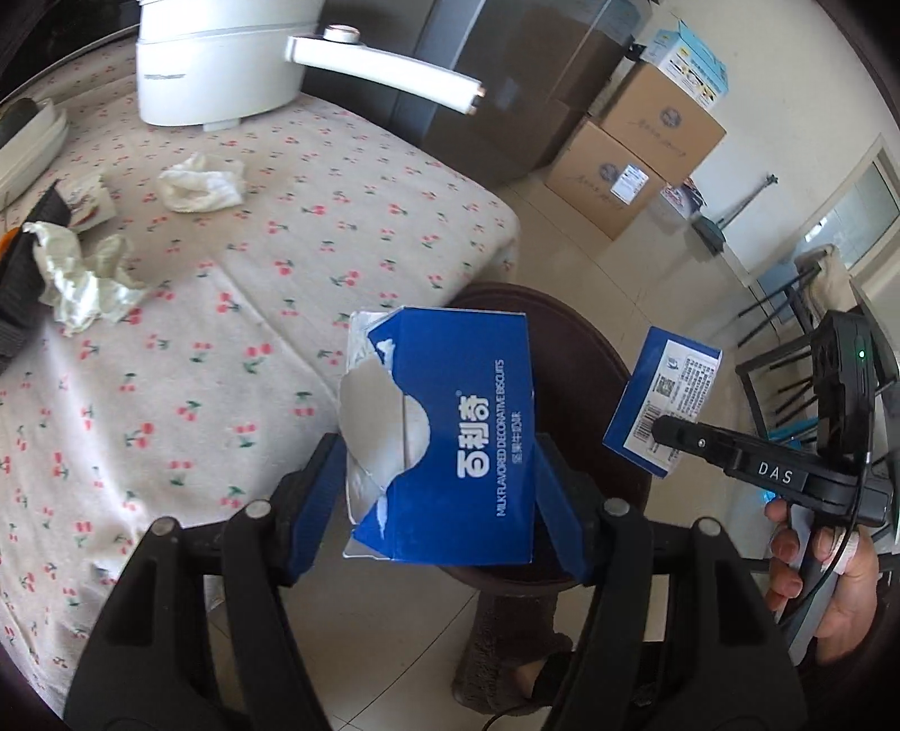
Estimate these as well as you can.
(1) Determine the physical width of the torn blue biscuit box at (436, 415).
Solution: 2.6 inches
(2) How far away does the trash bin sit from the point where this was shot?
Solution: 13.5 inches
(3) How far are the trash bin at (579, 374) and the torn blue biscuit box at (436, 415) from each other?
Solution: 10.8 inches
